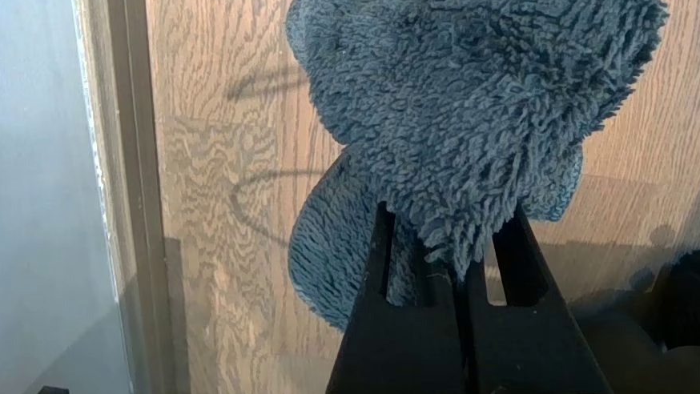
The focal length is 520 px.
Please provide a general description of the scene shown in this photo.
A black gripper reaches in from the bottom of the view and is positioned at a shaggy, blue-grey fabric item. The item lies over a wooden surface with visible grain, and shadows fall across the wood. A pale grey area bordered by a strip runs along the left side.
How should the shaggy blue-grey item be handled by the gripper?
Grip a gathered fold of the soft fabric firmly and lift it slowly so that it does not slip.
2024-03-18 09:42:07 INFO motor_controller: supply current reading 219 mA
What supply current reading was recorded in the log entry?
219 mA
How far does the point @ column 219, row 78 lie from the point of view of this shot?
50.1 centimetres
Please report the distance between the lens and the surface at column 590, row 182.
51.9 centimetres
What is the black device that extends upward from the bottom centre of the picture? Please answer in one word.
Gripper
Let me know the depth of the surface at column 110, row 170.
47.8 centimetres
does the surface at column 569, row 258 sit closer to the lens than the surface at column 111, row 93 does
no
